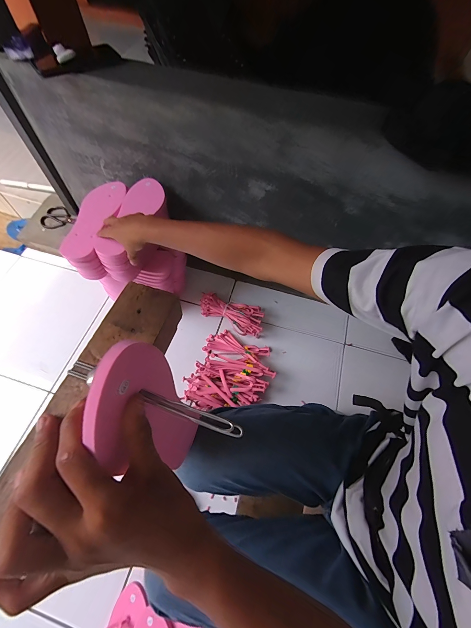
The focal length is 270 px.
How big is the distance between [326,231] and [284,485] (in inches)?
21.57

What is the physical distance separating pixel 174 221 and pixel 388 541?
0.510 meters

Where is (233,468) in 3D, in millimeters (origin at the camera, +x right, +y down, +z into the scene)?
(-3, 226, 394)

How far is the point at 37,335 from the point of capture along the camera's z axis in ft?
2.780

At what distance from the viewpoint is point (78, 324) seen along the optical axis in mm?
859

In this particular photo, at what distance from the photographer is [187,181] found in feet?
2.228

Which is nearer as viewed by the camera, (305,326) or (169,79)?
(169,79)

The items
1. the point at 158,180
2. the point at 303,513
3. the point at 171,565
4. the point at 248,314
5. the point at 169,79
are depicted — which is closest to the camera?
the point at 171,565

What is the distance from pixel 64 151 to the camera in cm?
71.3

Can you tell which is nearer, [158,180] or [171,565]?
[171,565]

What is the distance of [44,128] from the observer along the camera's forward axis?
0.670 metres

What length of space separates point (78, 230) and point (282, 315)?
610mm

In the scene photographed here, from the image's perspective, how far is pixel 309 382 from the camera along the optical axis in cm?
77.2

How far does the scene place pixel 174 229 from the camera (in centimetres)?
44.4

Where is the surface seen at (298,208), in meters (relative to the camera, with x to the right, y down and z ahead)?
(0.149, -0.251, 0.639)

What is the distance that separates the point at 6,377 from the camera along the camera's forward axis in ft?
2.578

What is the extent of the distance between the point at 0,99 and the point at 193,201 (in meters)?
0.515

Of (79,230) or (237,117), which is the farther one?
(79,230)

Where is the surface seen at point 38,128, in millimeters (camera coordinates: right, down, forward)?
(-495, -466, 675)

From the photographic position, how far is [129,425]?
0.196 meters

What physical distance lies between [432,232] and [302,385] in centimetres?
48.1

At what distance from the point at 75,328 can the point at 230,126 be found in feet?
2.374

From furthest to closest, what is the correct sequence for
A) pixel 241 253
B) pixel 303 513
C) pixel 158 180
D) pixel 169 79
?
1. pixel 158 180
2. pixel 169 79
3. pixel 303 513
4. pixel 241 253
